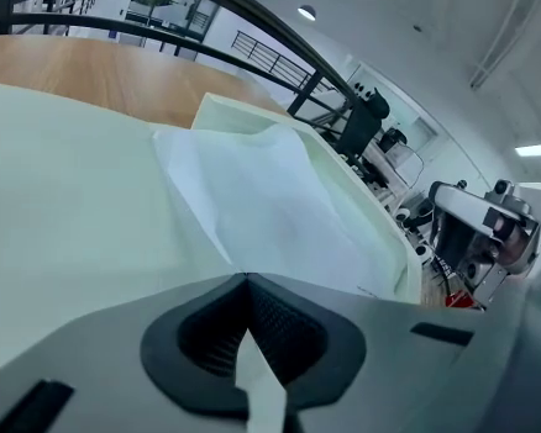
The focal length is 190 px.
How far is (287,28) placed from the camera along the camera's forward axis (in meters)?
0.535

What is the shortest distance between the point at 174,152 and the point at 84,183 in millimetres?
86

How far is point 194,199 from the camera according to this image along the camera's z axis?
145 millimetres

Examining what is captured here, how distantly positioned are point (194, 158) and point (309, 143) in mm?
207

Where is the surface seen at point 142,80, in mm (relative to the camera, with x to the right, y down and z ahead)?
(-200, -214, 206)

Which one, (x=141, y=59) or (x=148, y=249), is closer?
(x=148, y=249)

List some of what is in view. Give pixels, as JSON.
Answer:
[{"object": "paper", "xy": [276, 206]}]

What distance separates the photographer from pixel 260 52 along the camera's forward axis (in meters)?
5.093

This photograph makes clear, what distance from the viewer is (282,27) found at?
51.8 centimetres

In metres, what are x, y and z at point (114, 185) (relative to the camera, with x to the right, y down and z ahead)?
(-0.112, -0.019, 0.105)

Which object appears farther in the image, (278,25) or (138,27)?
(278,25)

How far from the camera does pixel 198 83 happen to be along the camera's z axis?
311mm

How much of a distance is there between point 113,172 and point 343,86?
1.505m

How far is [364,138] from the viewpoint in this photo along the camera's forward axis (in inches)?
61.82

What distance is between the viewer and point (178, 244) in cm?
12.7

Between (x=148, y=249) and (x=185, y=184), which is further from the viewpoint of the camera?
(x=185, y=184)

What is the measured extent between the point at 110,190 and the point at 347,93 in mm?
1620

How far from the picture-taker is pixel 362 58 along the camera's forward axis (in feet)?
14.629
